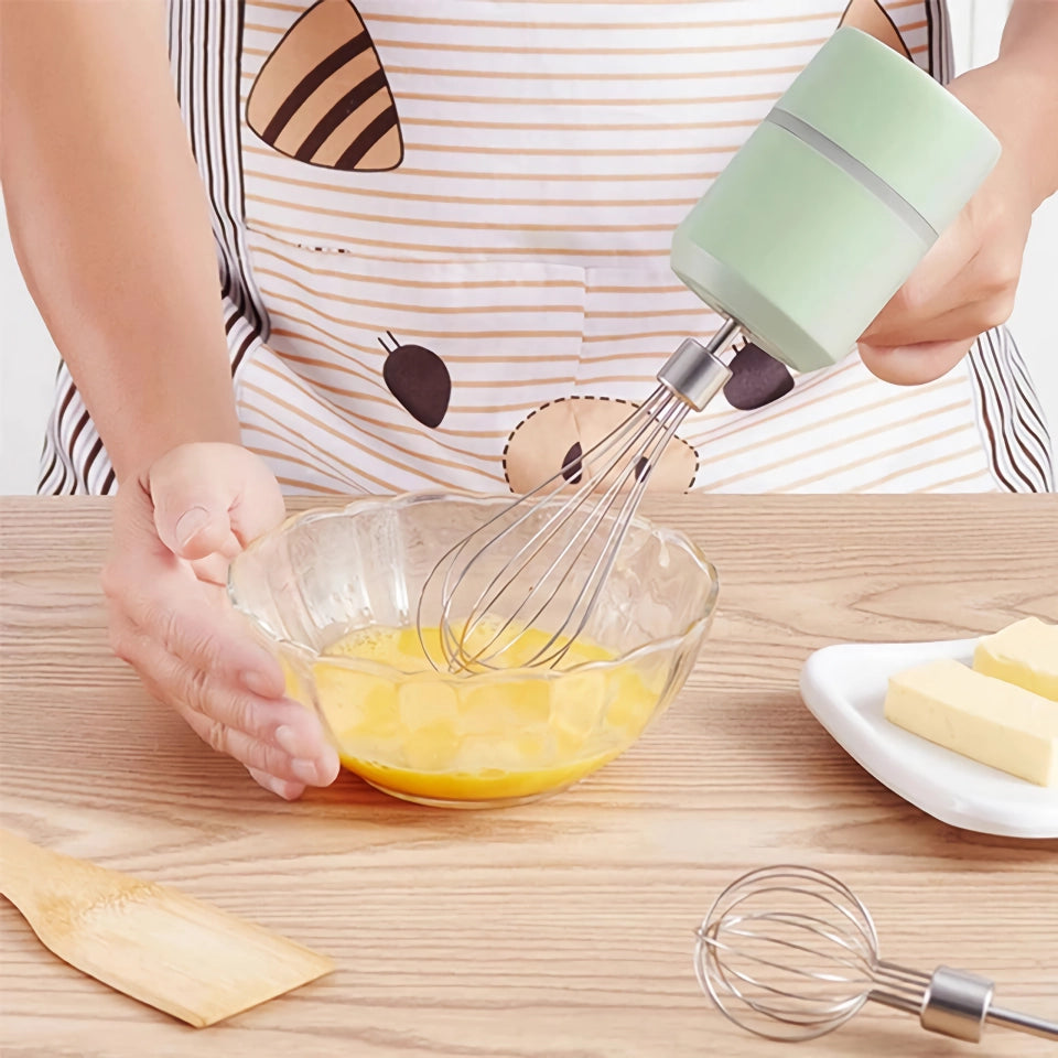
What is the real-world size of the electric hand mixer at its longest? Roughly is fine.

0.24 m

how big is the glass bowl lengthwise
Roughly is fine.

0.15 m

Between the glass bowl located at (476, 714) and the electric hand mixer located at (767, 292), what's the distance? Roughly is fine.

0.16 m

